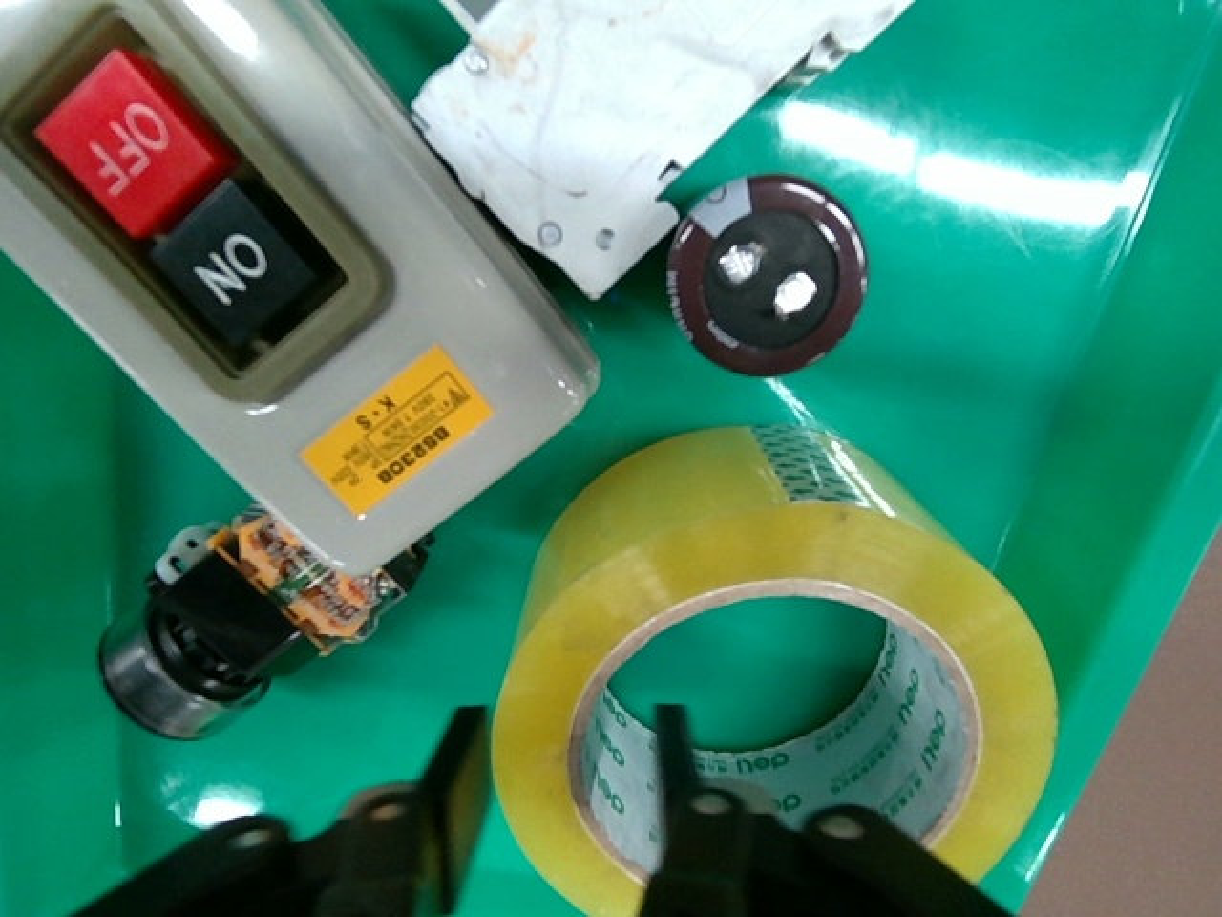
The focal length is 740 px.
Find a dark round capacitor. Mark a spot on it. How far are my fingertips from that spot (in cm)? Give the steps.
Where the fingertips would meet: at (570, 746), depth ≈ 16.4 cm
Dark round capacitor: at (766, 281), depth ≈ 11.1 cm
Ahead = object depth - fingertip depth = 11.1 - 16.4 = -5.3 cm
Right of the fingertips ≈ 3.3 cm
Down from the fingertips ≈ -9.0 cm
Total distance = √(ahead² + right² + down²) = √((-5.3)² + 3.3² + (-9.0)²) = 11.0 cm
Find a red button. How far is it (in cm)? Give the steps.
Location: (125, 132)
Edges: (88, 191), (184, 99)
Size in pixels = √((184 - 88)² + (191 - 99)²) = 133 px
True size ≈ 1.9 cm
Depth = focal length · true size / size in pixels = 740 · 1.9 / 133 = 10.6 cm
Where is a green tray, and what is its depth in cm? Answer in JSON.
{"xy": [1020, 151], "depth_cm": 15.1}
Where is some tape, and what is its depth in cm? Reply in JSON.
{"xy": [711, 520], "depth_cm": 12.9}
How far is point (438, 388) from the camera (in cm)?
11.7
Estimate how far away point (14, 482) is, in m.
0.15
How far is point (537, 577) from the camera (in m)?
0.16
